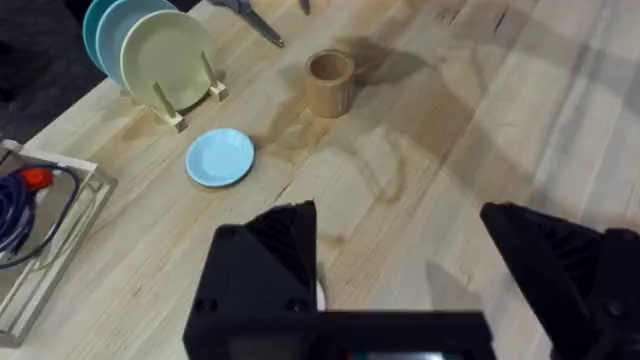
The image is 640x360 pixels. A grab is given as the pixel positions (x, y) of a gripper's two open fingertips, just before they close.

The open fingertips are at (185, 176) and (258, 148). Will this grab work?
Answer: Yes

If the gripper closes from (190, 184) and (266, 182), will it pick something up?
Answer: No

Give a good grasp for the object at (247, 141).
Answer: [[186, 176], [257, 144]]

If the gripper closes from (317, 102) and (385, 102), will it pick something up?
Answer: No

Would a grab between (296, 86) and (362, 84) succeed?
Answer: Yes

